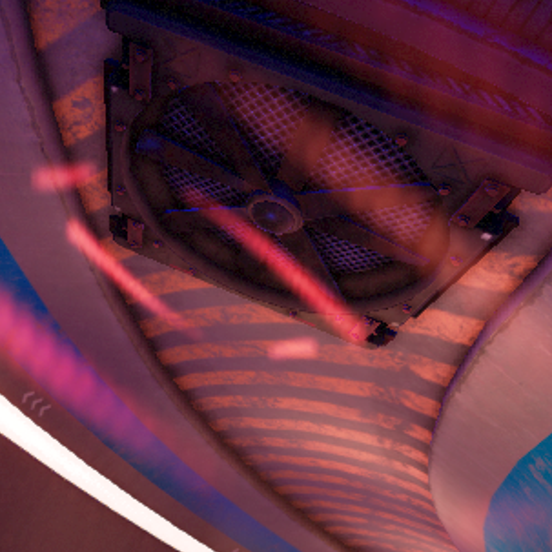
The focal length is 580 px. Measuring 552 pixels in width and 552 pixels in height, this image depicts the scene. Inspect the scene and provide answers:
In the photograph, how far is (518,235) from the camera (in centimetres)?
885

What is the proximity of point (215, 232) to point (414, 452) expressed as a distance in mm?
9835

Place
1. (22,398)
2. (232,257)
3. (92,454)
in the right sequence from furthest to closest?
(92,454) > (22,398) > (232,257)

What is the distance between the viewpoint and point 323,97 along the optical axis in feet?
22.3

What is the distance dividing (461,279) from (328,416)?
9.02 m

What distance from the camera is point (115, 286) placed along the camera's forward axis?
14128mm

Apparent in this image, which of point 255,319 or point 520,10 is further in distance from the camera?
point 255,319

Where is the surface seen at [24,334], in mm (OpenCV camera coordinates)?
(-6583, 1519, 14418)

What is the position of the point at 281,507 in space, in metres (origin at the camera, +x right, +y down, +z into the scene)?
(0.09, 10.43, 26.59)

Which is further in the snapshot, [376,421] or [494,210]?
[376,421]

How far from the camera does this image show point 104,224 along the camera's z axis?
12182 millimetres

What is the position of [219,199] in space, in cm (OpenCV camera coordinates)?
(-102, -132, 996)

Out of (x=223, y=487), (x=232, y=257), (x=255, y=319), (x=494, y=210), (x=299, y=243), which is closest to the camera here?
(x=494, y=210)

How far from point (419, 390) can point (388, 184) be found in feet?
22.4

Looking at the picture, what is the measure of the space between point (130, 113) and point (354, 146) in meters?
3.12

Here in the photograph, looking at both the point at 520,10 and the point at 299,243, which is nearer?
the point at 520,10

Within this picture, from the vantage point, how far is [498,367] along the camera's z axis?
34.0 ft

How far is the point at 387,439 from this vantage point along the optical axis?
692 inches

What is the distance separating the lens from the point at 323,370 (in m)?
15.5

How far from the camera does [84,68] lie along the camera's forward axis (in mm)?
8732

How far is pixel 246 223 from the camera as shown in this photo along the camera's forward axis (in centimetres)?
1027

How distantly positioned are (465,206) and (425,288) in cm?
201

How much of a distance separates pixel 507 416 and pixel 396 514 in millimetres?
14903
